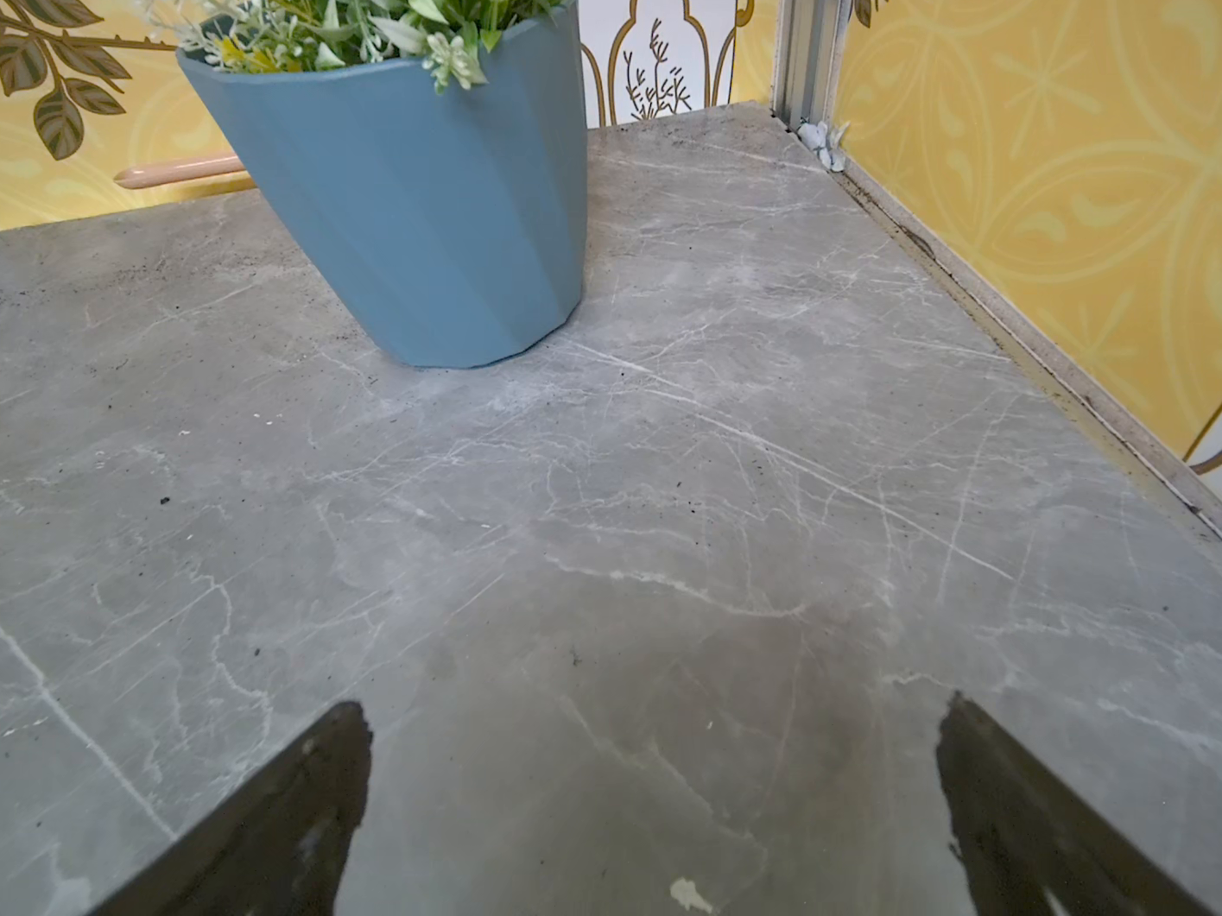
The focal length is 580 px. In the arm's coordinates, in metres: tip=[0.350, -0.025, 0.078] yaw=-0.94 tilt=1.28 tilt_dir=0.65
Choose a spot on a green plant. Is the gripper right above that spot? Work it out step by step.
Green plant: at (414, 195)
Spot straight below the gripper: (662, 850)
Error right in the picture ≈ -0.078 m
Error up in the picture ≈ 0.155 m
Picture right, in the arm's axes = (cos(yaw), sin(yaw)) = (cos(-0.94), sin(-0.94)) = (0.590, -0.808)
Picture up, in the arm's axes = (-sin(yaw), cos(yaw)) = (0.808, 0.590)
Move = error right · picture right + error up · picture up = -0.078 · (0.590, -0.808) + 0.155 · (0.808, 0.590) = (0.079, 0.154) m
Goal = tip + move = (0.350, -0.025) + (0.079, 0.154) = (0.429, 0.129) m
Distance to move = √(0.079² + 0.154²) = 0.173 m
Lined up (within 0.02 m)? 0.173 ≥ 0.02, so no
